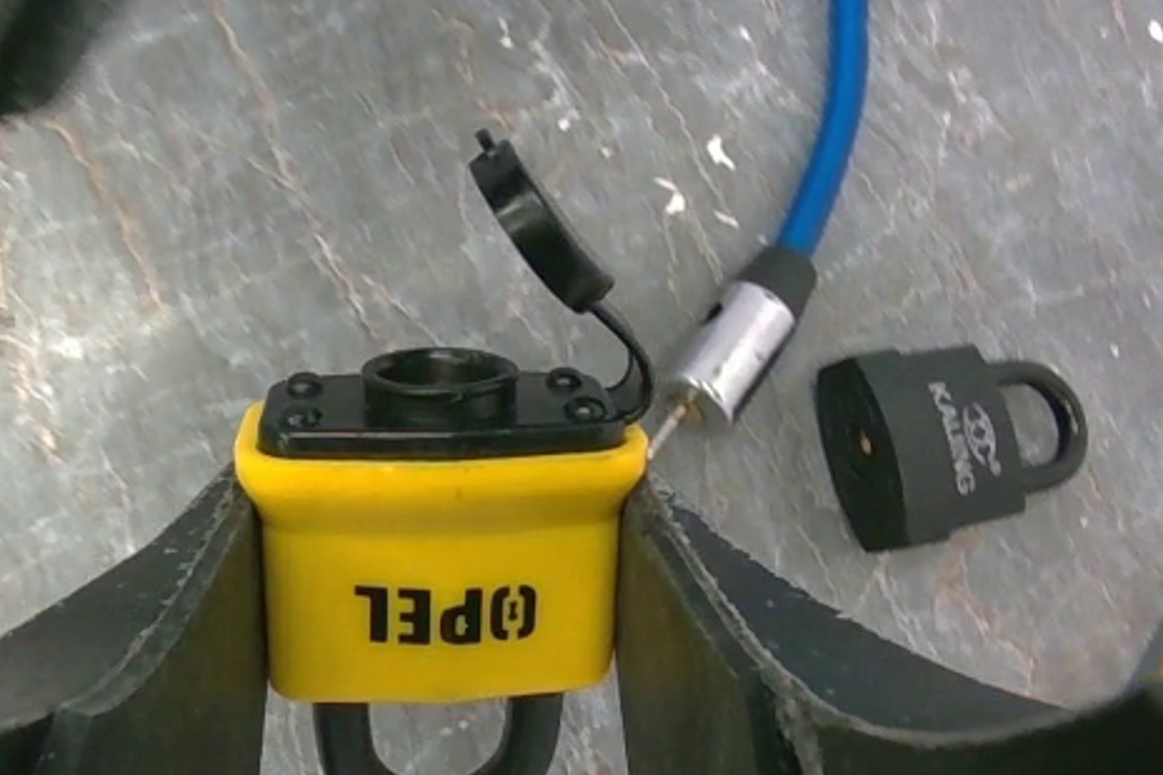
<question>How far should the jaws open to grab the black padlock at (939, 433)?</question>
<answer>Roughly 51 mm.</answer>
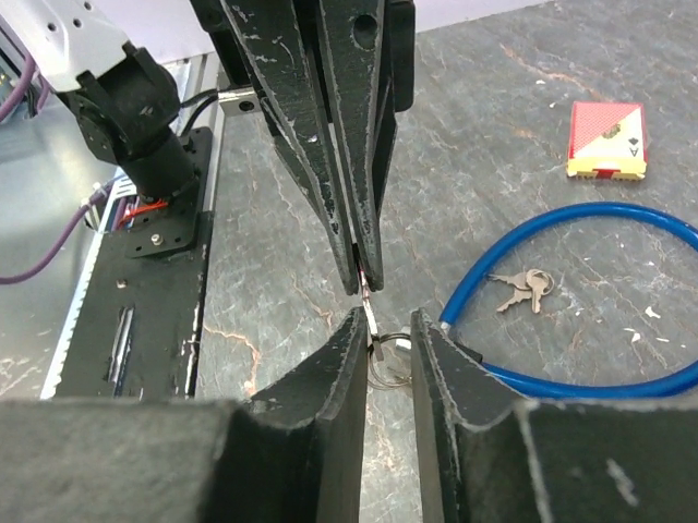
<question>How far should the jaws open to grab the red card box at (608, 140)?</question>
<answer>Roughly 65 mm.</answer>
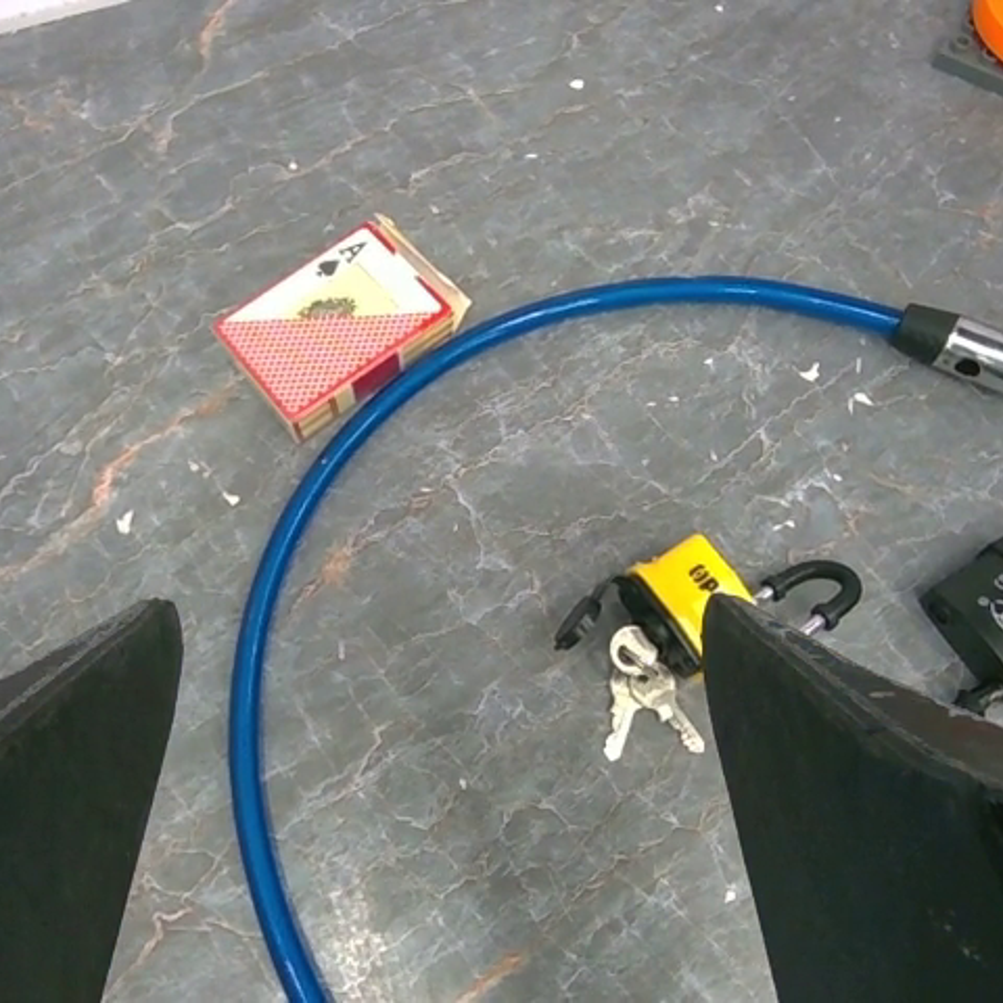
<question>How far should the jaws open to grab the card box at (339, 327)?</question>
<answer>Roughly 68 mm.</answer>
